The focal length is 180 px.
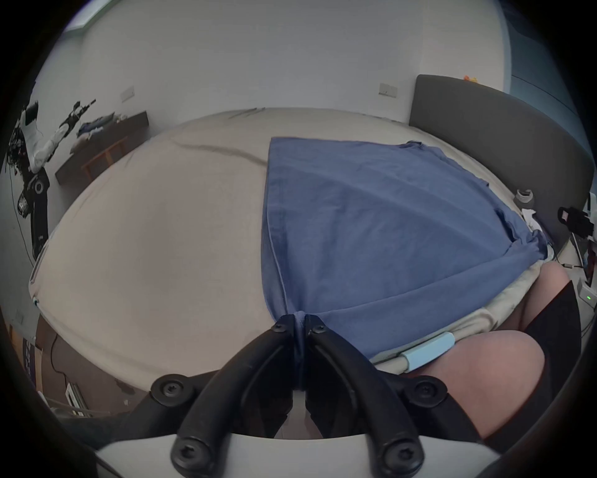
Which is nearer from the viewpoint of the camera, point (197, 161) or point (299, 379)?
point (299, 379)

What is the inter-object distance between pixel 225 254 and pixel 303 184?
144 millimetres

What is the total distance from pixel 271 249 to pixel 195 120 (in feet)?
4.389

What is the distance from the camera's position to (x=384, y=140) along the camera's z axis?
0.489 metres

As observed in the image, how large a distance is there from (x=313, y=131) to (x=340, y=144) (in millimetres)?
148

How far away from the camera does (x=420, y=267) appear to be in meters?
0.157

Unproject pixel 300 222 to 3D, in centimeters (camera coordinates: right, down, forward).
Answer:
(0.1, -1.9, 19.2)

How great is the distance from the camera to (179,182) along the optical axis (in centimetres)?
27.1

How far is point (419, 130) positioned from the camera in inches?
38.01

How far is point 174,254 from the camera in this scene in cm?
16.2

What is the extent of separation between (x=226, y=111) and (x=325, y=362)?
4.968 ft

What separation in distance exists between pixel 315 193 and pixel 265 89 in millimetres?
1282

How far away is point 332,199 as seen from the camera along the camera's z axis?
0.220 metres

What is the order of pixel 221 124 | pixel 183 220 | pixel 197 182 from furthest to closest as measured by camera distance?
1. pixel 221 124
2. pixel 197 182
3. pixel 183 220

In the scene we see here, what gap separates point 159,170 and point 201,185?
21.0cm

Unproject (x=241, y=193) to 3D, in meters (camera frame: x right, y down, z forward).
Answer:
(-0.081, -0.064, 0.234)

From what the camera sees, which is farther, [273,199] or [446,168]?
[446,168]

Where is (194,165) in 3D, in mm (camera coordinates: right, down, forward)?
(-229, -164, 324)

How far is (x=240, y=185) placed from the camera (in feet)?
0.821

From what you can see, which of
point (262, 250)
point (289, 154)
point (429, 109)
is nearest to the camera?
point (262, 250)

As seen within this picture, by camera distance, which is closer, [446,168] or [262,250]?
[262,250]

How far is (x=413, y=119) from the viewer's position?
41.76 inches

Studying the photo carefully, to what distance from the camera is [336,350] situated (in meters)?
0.068
